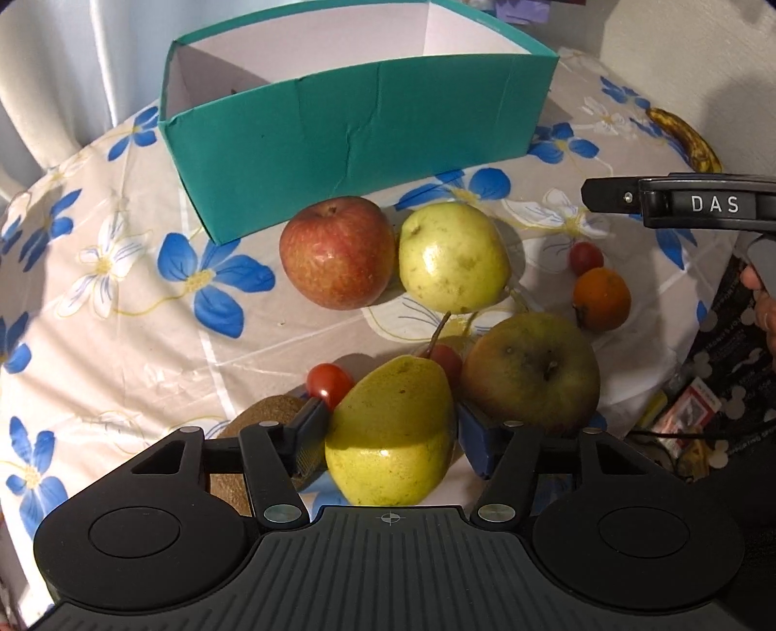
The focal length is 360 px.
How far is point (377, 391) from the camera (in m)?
0.131
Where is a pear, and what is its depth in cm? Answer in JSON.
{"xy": [392, 430], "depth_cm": 12.1}
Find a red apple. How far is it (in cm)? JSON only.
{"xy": [338, 246], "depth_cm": 17.0}
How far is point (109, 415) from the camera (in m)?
0.176
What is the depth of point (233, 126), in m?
0.163
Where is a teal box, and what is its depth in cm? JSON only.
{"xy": [286, 108], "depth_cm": 16.9}
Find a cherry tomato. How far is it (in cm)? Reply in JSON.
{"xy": [586, 257], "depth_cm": 22.6}
